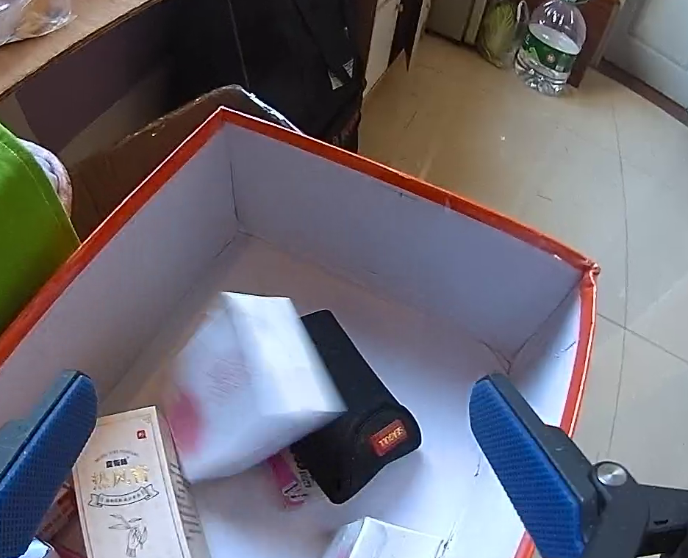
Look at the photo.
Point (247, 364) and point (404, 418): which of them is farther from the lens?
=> point (404, 418)
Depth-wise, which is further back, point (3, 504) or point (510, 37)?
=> point (510, 37)
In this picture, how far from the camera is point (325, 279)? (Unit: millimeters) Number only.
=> 317
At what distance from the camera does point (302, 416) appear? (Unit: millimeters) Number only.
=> 186
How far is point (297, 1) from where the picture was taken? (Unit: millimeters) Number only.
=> 669
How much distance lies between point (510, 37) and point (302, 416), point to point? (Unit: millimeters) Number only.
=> 1832
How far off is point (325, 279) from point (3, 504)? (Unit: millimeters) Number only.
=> 267
